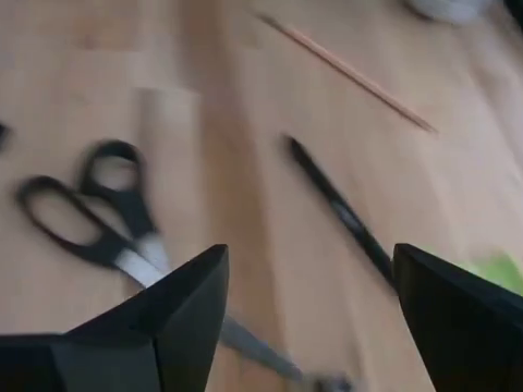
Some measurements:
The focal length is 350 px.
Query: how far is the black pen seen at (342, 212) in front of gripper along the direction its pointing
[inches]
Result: 4.9 in
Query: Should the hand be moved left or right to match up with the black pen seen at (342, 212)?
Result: Right
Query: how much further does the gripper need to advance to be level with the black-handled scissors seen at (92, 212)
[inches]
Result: 3.8 in
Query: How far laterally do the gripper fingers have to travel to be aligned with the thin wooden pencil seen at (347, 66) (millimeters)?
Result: Right: 46 mm
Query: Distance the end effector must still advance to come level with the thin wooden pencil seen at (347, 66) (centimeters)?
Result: 23.2 cm
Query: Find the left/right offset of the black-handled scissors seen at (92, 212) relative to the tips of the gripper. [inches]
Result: Left: 4.9 in
